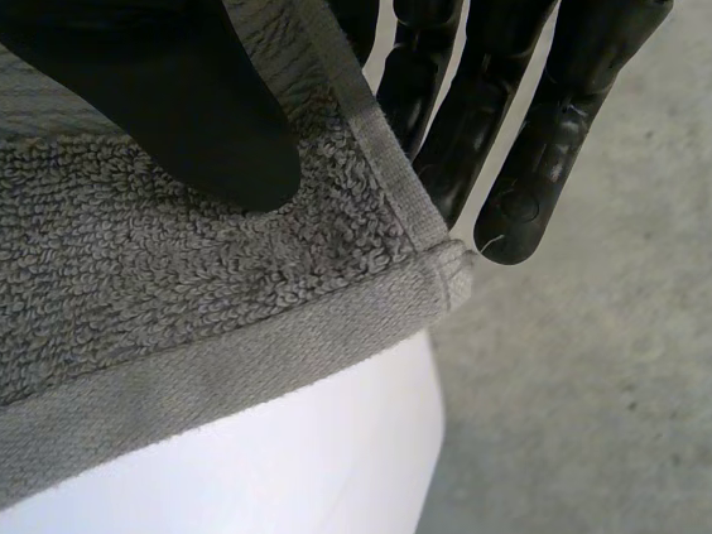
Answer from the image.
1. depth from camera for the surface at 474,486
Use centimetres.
64.9
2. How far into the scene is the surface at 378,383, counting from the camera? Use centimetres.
43.7
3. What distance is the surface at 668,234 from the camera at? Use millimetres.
491
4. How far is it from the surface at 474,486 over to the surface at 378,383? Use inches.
12.2
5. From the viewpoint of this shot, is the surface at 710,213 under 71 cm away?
Yep.
